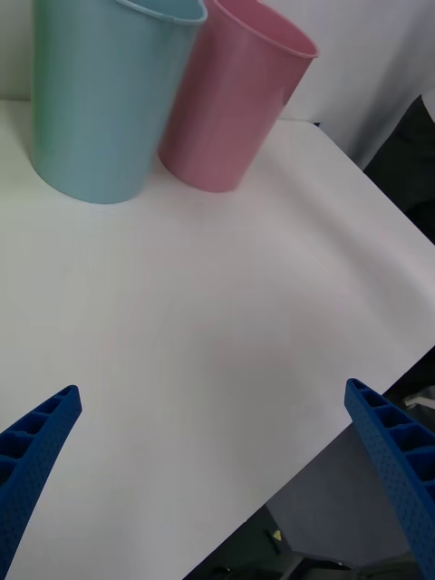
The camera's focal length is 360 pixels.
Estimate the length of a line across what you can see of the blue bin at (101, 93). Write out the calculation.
Actual span ≈ 13.3 cm
Edges: (31, 99), (172, 101)
Span in pixels = √((172 − 31)² + (101 − 99)²) = 141 px
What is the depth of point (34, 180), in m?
0.389
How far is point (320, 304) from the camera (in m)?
0.506
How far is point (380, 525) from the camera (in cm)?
128.1
